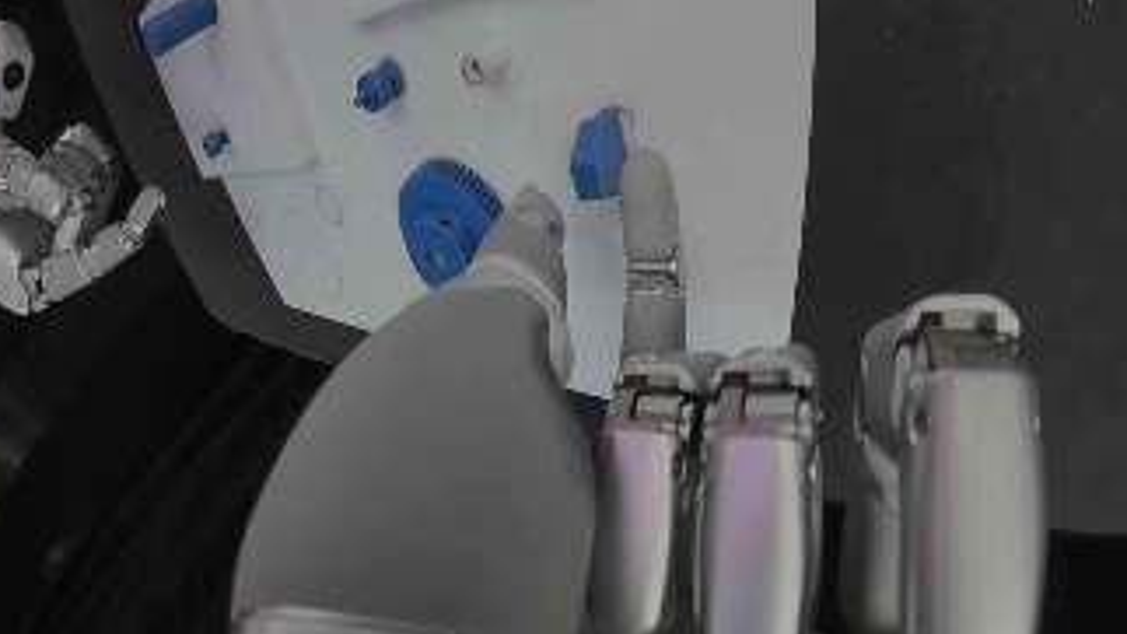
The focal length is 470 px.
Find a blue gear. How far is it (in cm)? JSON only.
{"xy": [446, 208], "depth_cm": 18.4}
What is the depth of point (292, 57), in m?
0.194
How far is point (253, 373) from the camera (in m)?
1.027
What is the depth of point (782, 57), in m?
0.113
